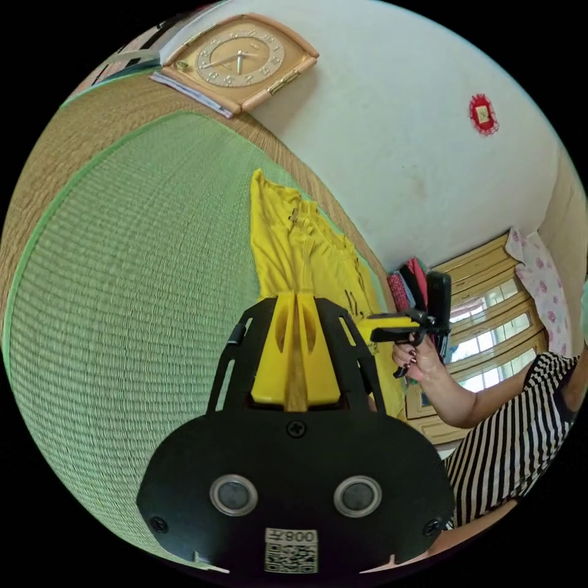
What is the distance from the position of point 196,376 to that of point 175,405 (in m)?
0.031

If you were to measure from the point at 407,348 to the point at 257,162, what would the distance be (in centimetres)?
50.2

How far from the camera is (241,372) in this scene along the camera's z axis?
6.9 cm

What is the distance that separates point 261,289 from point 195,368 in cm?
11.4

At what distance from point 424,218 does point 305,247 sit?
1152 mm

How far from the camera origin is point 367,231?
1.061 metres

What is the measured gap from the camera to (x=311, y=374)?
70 millimetres

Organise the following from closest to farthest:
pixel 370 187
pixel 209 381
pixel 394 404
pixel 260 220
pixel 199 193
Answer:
pixel 209 381 → pixel 199 193 → pixel 260 220 → pixel 394 404 → pixel 370 187

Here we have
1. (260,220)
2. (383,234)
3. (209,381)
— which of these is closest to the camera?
(209,381)

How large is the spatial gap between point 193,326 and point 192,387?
5.3 centimetres

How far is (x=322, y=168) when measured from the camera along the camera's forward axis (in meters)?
0.644

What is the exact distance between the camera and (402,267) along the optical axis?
1352 millimetres

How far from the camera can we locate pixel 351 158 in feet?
1.947

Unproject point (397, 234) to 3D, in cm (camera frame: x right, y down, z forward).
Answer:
(74.4, -46.7, 108.8)

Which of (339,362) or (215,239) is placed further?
(215,239)

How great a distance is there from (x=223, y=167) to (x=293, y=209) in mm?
165

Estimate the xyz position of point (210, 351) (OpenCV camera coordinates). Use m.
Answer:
(-0.078, 0.048, 0.141)

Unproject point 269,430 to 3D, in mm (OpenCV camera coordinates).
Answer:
(-9, 43, 46)

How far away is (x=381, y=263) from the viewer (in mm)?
1411

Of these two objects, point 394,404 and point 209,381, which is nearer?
point 209,381

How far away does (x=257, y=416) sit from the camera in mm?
50

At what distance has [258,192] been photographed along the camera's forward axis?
0.266 meters

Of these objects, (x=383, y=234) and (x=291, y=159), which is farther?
(x=383, y=234)
